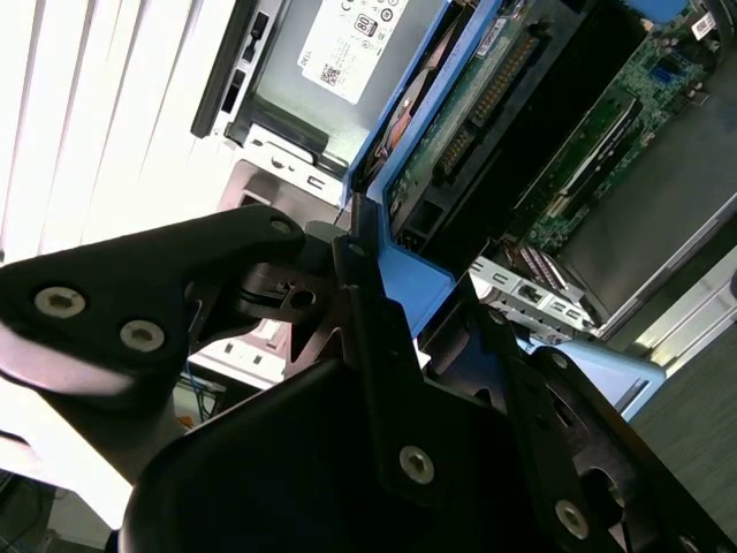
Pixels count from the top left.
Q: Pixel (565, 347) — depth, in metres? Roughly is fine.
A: 0.53 m.
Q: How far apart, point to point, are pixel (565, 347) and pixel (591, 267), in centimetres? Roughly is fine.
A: 14 cm.
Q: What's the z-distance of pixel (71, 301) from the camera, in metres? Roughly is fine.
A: 0.07 m.
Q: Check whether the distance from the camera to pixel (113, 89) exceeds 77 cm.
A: No.
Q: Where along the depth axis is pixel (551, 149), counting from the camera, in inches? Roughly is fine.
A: 5 in.
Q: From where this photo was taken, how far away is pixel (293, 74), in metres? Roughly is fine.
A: 0.28 m.
